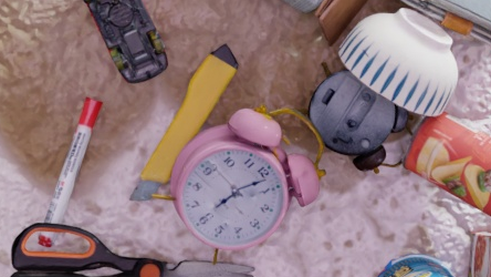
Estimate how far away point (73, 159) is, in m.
0.950
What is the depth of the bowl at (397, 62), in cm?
95.7
